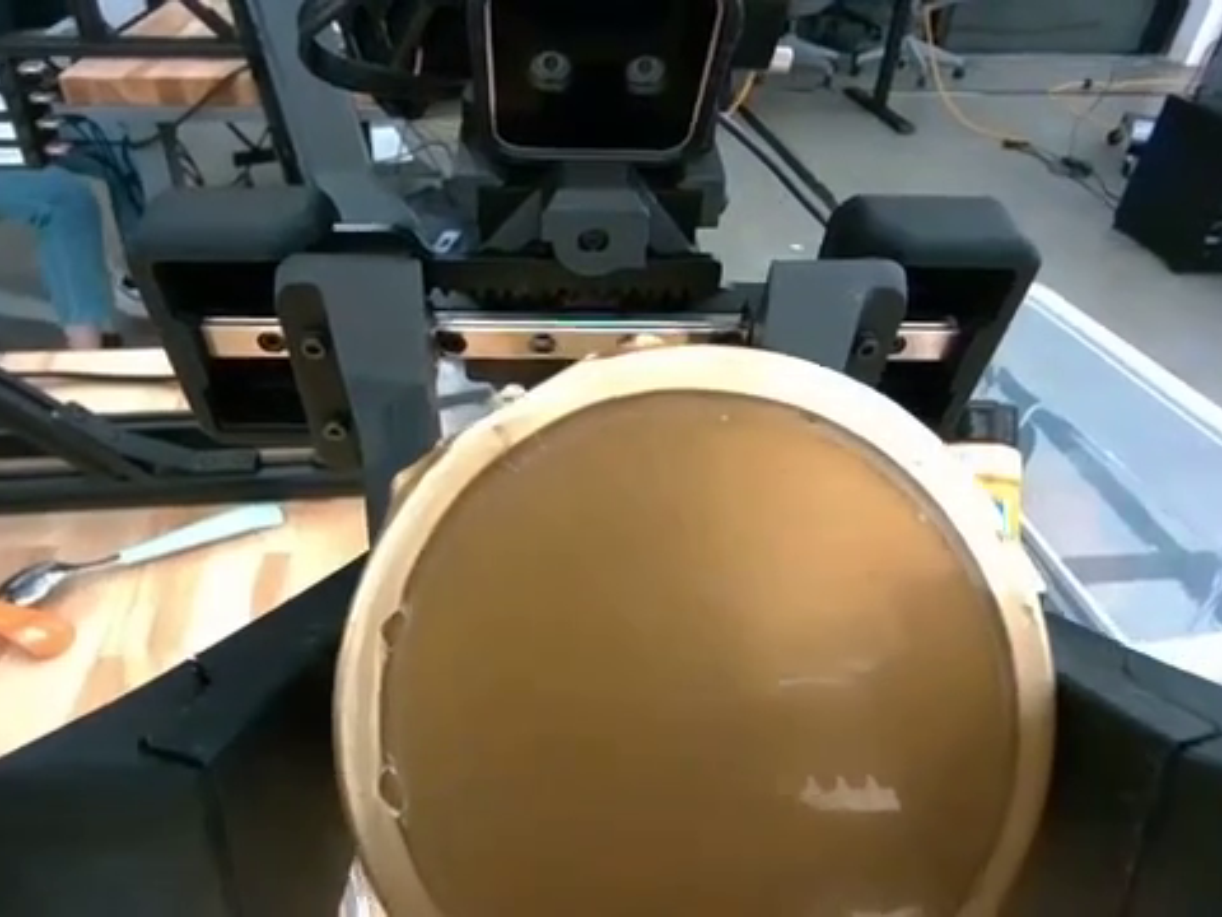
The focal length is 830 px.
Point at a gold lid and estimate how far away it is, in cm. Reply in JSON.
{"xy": [696, 658], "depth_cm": 6.8}
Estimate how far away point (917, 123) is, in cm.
401.8
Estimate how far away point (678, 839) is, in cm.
6.8
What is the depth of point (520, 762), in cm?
6.9
